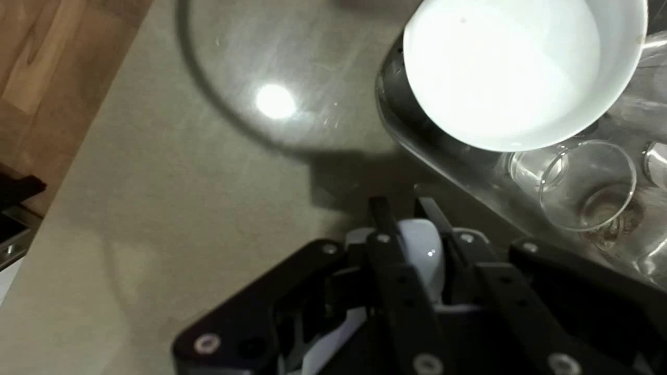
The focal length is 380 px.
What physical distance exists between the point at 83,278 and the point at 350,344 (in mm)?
188

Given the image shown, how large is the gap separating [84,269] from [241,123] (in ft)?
0.40

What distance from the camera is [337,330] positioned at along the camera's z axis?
0.404 feet

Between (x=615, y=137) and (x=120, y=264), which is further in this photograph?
(x=615, y=137)

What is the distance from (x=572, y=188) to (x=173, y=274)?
1.109 ft

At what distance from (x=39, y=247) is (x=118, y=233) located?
0.04m

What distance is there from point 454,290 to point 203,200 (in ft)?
0.42

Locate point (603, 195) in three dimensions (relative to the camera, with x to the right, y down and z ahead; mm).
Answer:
(240, 6, 344)

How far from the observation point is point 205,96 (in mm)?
175

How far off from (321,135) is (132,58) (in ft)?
0.30

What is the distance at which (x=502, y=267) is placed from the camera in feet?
0.33

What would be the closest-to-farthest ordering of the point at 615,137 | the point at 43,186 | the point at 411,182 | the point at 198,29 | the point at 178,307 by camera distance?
the point at 198,29 → the point at 411,182 → the point at 178,307 → the point at 615,137 → the point at 43,186

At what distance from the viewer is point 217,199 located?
0.19 metres

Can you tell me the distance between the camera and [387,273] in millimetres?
97

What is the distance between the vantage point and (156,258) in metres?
0.20

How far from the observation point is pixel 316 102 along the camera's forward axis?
17.5 cm

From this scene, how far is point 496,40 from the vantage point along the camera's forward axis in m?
0.31

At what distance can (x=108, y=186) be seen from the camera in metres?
0.19

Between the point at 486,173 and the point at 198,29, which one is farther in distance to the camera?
the point at 486,173

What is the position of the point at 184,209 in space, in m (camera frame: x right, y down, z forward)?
(-0.077, 0.011, 0.194)

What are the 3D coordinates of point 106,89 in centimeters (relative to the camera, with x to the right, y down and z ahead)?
(-64.7, -27.9, 107.9)

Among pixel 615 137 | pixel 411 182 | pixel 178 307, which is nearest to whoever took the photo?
pixel 411 182

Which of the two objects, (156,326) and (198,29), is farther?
(156,326)
